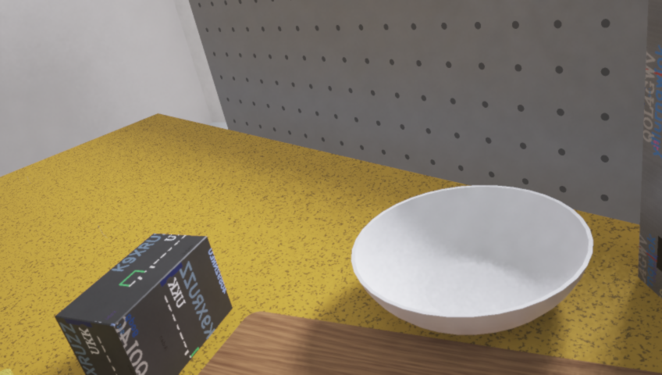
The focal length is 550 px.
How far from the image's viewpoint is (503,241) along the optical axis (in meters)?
0.53

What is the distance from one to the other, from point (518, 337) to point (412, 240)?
0.474 ft

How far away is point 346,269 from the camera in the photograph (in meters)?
0.56

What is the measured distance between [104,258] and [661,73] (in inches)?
24.58

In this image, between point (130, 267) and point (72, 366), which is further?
point (72, 366)

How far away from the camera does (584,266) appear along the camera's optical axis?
40.6cm

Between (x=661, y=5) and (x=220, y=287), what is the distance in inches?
16.43

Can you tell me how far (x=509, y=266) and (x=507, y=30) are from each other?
36.6 cm

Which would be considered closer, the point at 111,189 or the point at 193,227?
the point at 193,227

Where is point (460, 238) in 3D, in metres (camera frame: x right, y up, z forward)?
(0.127, -0.050, 0.544)

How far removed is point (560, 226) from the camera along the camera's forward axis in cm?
48.4

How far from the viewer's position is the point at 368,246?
513 mm

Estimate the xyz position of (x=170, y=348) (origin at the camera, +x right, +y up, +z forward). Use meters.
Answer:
(-0.135, -0.135, 0.466)

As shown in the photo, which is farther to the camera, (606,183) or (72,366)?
(606,183)

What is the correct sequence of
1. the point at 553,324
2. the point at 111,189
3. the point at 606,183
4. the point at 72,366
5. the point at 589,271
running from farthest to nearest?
the point at 111,189, the point at 606,183, the point at 72,366, the point at 589,271, the point at 553,324

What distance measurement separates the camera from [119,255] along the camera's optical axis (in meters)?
0.69

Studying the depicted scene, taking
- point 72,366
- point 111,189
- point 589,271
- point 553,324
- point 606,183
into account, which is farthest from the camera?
point 111,189

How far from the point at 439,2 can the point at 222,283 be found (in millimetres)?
510

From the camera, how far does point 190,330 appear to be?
0.49m

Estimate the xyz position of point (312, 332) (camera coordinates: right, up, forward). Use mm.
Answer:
(-16, -127, 487)

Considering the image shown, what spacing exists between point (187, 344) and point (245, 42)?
2.789 ft

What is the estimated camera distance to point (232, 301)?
1.821 ft

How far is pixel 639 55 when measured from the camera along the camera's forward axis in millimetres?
624
